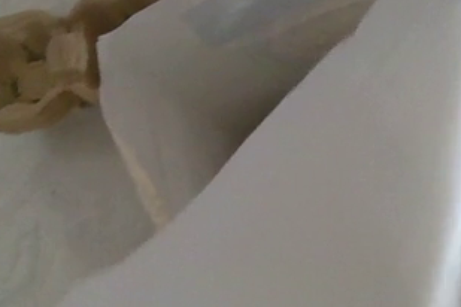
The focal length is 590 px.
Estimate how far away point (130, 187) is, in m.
0.553
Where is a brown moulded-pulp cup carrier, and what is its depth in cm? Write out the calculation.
Position in the image: (32, 67)
Edges: (53, 12), (82, 105)
Span in pixels = √((82 − 53)² + (105 − 12)²) = 97 px
Real span ≈ 9.1 cm
Depth = focal length × real span / span in pixels = 590 × 9.1 / 97 = 55.4 cm
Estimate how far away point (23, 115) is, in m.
0.523
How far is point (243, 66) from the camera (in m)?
0.330
